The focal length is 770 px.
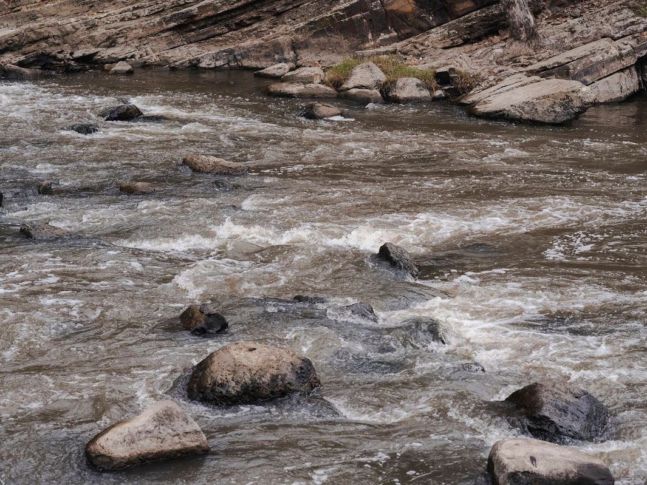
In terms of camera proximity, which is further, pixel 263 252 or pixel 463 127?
pixel 463 127

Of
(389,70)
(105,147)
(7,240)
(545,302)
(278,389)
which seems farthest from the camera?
(389,70)

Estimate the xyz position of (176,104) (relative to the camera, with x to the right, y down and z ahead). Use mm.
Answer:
(-3843, -3622, 20141)

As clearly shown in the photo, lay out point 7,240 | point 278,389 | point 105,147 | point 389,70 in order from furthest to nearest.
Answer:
point 389,70 → point 105,147 → point 7,240 → point 278,389

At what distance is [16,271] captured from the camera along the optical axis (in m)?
8.96

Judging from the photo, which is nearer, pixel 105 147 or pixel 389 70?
pixel 105 147

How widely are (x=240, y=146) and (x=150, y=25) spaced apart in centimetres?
1423

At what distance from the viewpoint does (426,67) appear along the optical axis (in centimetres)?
2229

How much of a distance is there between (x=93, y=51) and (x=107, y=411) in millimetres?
23497

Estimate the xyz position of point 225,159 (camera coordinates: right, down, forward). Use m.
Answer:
(-1.83, -1.54, 14.34)

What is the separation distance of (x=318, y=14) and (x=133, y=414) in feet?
72.1

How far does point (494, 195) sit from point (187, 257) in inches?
208

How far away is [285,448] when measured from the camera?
18.8ft

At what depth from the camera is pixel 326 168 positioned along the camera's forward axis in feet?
45.9

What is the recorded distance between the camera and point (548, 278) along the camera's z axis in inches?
355

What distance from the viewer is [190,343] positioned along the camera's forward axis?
24.1 ft

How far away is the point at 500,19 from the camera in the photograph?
78.3 feet

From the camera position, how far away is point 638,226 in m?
10.9

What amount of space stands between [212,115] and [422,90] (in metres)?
5.81

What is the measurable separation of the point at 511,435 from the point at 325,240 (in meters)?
4.79

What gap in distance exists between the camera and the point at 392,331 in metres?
7.56

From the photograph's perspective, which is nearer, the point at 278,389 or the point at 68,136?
the point at 278,389

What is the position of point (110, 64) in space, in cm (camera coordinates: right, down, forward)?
(-739, -619, 2676)
